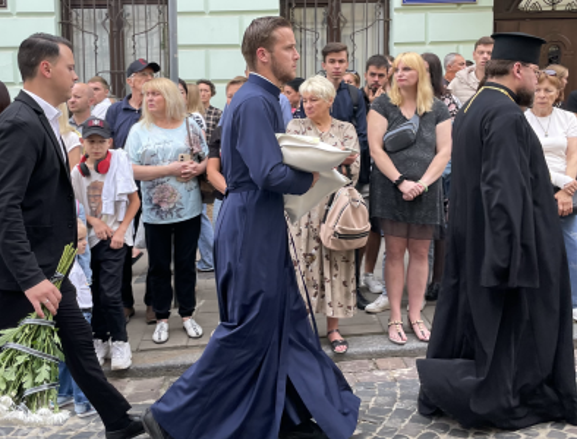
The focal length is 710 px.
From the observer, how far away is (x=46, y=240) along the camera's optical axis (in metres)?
3.27

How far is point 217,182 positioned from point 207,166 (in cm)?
20

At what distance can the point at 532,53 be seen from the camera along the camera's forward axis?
12.8 feet

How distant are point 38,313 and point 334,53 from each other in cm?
385

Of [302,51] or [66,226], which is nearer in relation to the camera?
[66,226]

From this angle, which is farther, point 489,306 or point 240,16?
point 240,16

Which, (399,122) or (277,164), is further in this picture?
(399,122)

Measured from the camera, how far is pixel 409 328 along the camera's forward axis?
559 cm

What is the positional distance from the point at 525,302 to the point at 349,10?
701 centimetres

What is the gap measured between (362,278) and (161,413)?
3.60 m

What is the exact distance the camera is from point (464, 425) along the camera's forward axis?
3.91 meters

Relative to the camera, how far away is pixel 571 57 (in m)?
10.1

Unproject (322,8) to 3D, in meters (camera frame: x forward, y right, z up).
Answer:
(9.89, 0.49, 3.01)

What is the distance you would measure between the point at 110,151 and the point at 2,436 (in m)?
2.01

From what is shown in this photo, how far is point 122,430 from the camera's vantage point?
12.3 feet

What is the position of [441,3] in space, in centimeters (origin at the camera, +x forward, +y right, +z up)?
(958, 211, 297)

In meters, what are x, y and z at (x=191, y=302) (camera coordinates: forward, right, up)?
(5.69, -0.78, -0.66)

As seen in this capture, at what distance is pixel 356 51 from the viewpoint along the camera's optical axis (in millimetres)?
9985

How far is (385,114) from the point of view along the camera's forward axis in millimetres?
5465

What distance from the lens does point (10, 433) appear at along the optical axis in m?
4.11

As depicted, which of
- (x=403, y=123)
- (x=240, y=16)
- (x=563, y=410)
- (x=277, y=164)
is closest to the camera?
(x=277, y=164)

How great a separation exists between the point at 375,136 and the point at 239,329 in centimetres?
246

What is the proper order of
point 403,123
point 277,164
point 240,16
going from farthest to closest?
point 240,16 > point 403,123 > point 277,164
